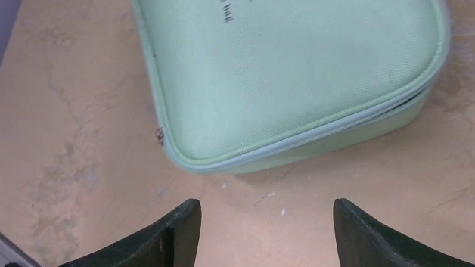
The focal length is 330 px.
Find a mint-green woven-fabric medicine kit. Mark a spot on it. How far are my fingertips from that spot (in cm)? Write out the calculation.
Where the fingertips would meet: at (266, 204), depth ≈ 15.0 cm
Mint-green woven-fabric medicine kit: at (293, 66), depth ≈ 23.3 cm
Forward = object depth - fingertip depth = 23.3 - 15.0 = 8.3 cm
Right of the fingertips ≈ 1.8 cm
Down from the fingertips ≈ -8.9 cm
Distance = √(forward² + right² + down²) = √(8.3² + 1.8² + (-8.9)²) = 12.3 cm
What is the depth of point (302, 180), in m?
0.33
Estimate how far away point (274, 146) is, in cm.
23.4
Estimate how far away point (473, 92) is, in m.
0.28
